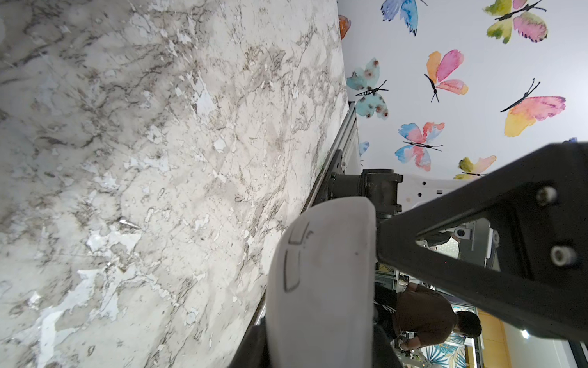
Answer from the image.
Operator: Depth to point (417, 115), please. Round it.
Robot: about 68 cm
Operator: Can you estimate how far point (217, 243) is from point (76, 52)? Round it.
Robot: about 16 cm
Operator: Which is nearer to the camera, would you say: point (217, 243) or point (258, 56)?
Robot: point (217, 243)
